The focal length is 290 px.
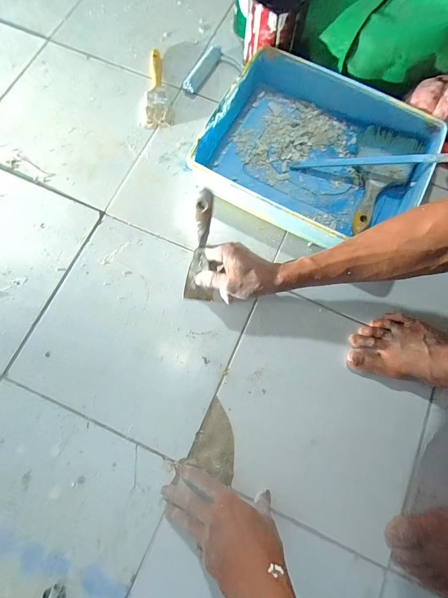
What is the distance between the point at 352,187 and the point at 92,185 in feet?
1.533

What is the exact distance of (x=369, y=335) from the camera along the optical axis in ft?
1.487

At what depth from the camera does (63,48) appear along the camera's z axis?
1.967 feet

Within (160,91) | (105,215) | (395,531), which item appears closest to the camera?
(395,531)

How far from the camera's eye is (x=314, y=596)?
1.315 ft

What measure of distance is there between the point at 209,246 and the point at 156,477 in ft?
1.098

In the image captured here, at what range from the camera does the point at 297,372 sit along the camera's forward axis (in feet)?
1.491

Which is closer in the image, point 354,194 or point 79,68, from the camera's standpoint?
point 354,194

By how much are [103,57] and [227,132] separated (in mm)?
322

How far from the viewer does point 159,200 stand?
51.9 cm

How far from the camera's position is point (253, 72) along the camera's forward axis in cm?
52.9

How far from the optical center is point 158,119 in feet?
1.789

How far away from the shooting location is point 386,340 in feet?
1.451

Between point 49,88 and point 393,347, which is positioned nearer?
point 393,347

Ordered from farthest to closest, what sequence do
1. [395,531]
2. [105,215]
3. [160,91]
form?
[160,91] > [105,215] > [395,531]

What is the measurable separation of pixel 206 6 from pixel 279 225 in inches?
21.61

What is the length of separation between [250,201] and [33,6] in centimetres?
65.0

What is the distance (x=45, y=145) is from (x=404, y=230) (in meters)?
0.609

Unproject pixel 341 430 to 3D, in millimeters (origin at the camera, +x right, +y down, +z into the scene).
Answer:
(176, 197, 436)

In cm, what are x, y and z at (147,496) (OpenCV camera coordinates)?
(-10.6, 27.3, 40.3)

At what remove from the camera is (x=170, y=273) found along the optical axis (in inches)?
18.89

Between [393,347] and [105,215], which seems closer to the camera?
[393,347]

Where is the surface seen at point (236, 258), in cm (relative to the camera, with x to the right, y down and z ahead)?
(1.7, -5.5, 40.1)
